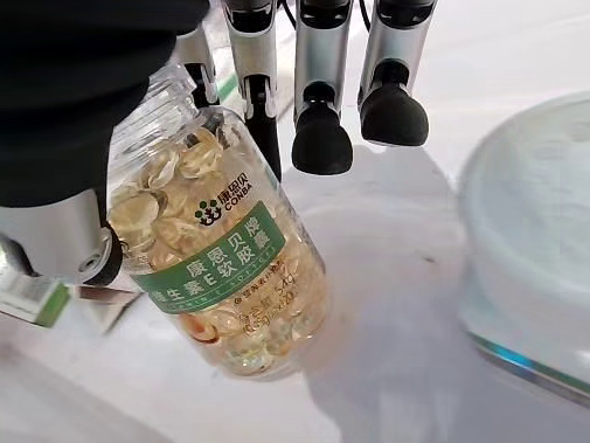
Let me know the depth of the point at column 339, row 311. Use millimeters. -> 128 mm
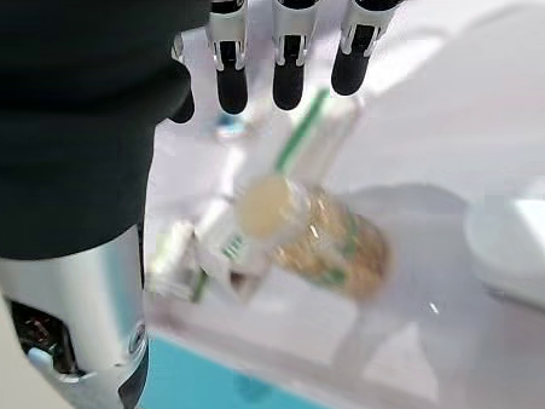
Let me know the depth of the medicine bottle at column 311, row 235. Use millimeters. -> 191 mm
